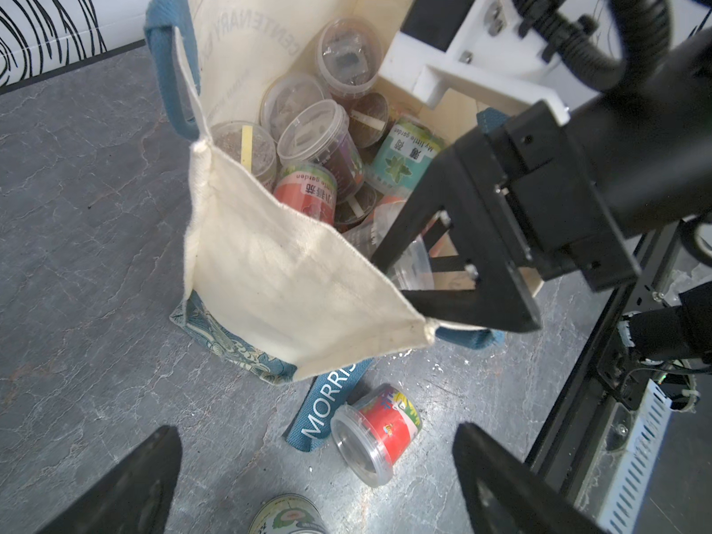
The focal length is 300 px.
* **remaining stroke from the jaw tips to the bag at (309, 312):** 0.076 metres
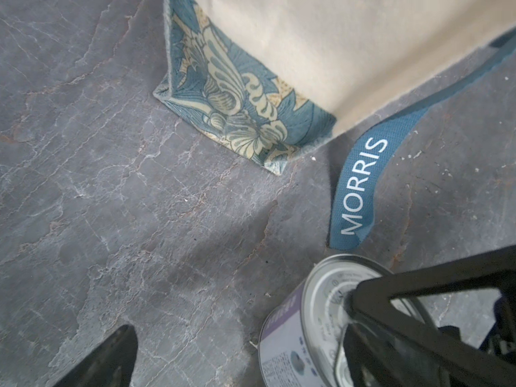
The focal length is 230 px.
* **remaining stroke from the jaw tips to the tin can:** 0.007 metres
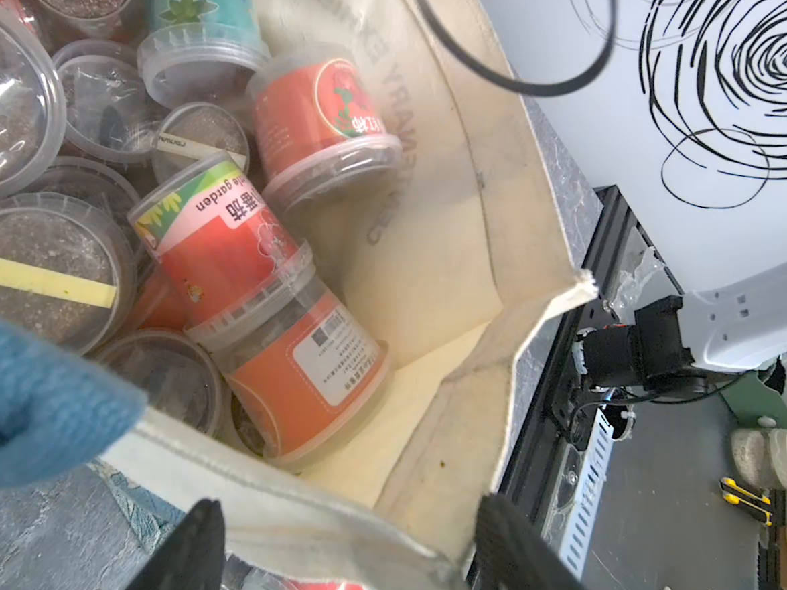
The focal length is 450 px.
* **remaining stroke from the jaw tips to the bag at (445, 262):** 0.141 metres
